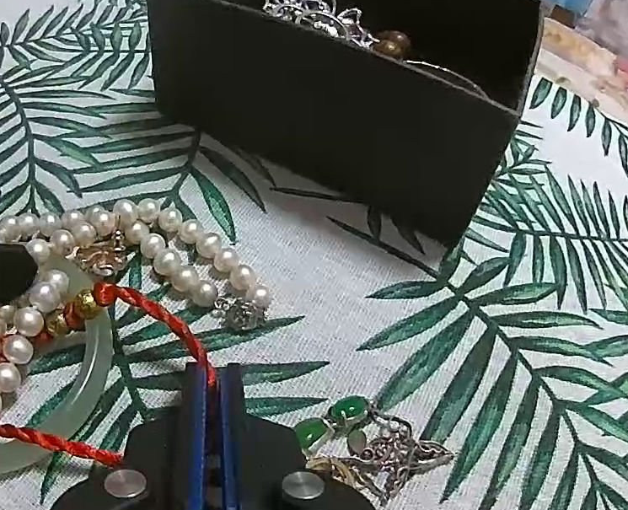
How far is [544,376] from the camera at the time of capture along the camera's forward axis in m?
0.147

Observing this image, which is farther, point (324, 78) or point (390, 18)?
point (390, 18)

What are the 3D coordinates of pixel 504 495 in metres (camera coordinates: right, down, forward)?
(0.053, 0.062, 0.122)

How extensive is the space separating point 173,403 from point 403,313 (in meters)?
0.071

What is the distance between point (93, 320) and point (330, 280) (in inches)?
2.75

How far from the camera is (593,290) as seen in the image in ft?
0.570

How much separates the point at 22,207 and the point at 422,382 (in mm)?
139

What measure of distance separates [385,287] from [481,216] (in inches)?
2.20

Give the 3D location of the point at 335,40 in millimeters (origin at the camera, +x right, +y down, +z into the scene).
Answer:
(8, -61, 140)

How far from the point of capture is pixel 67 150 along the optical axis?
17.6 cm

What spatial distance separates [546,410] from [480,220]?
75mm

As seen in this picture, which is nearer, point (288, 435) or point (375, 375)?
point (288, 435)

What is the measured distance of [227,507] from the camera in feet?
0.249

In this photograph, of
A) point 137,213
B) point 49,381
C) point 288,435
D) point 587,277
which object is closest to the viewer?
point 288,435

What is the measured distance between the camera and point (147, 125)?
0.628ft

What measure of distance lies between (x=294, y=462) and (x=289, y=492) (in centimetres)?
1.3

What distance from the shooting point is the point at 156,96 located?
191mm

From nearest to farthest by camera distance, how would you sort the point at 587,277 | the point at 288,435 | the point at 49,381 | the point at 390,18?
the point at 288,435 → the point at 49,381 → the point at 587,277 → the point at 390,18

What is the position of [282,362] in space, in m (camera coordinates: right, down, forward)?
(-0.008, 0.029, 0.137)

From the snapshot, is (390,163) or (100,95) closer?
(390,163)

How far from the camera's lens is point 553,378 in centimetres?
14.7

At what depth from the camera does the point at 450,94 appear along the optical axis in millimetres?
135

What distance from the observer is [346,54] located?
141mm
